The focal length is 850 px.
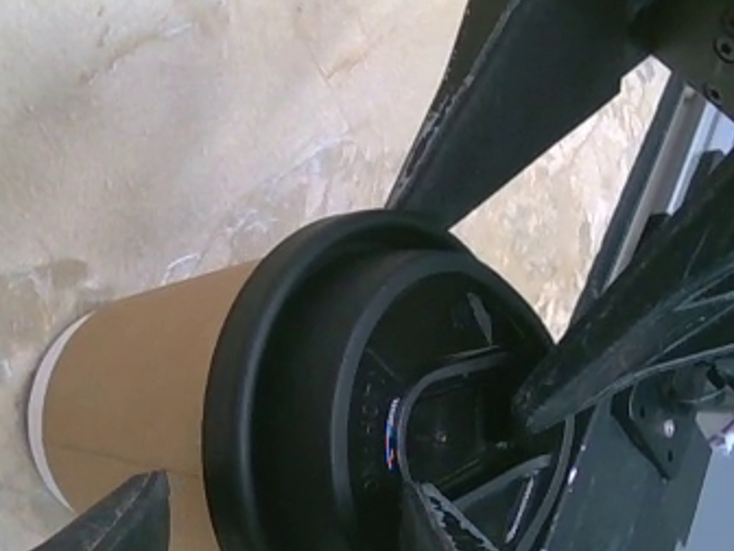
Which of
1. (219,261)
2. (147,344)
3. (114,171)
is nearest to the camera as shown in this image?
(147,344)

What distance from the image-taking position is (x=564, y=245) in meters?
0.416

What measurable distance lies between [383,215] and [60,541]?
8.8 cm

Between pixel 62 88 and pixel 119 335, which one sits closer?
pixel 119 335

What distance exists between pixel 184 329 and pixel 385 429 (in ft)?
0.144

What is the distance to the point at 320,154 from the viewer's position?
298 millimetres

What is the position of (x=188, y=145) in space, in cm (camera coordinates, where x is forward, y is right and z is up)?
(25.7, -5.3, 3.8)

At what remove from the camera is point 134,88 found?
24.5 centimetres

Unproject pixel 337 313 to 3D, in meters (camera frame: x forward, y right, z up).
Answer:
(0.144, -0.005, -0.007)

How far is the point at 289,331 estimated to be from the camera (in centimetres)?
14.5

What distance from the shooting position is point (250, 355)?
0.458 ft

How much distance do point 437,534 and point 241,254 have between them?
0.561 feet

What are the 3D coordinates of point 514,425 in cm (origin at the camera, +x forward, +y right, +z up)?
(16.8, 2.9, -3.0)

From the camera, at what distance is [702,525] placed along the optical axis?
0.498 meters

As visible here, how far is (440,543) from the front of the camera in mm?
107

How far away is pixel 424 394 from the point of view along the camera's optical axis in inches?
6.11

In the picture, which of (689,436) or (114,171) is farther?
(689,436)

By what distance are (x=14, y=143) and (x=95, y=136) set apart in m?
0.024

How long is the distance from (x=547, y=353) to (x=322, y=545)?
0.068m

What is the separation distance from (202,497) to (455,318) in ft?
0.191

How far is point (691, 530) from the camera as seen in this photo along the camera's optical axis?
1.596 feet

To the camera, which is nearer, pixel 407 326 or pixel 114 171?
pixel 407 326

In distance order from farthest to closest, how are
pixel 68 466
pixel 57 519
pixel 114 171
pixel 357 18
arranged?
pixel 357 18 > pixel 114 171 > pixel 57 519 > pixel 68 466
